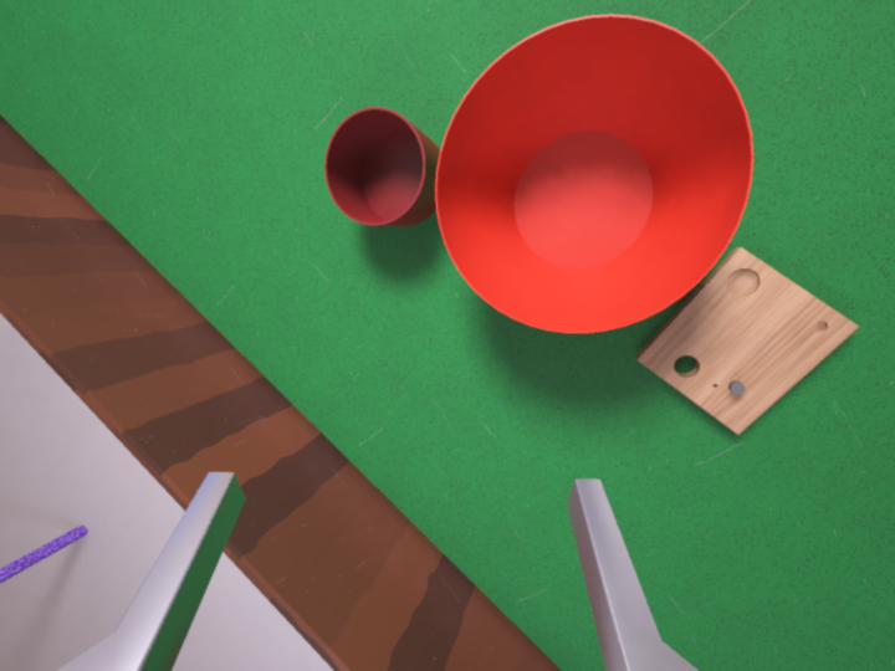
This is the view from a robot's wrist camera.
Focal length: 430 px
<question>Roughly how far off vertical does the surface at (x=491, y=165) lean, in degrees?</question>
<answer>approx. 27 deg</answer>
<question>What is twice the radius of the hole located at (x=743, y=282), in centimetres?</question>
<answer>approx. 3 centimeters</answer>
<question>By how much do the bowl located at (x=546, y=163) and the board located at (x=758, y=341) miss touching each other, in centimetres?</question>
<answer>approx. 6 centimeters</answer>
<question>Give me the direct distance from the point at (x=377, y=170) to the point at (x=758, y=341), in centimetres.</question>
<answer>approx. 43 centimeters</answer>
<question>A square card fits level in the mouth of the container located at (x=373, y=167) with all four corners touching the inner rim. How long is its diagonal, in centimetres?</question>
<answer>approx. 11 centimeters</answer>
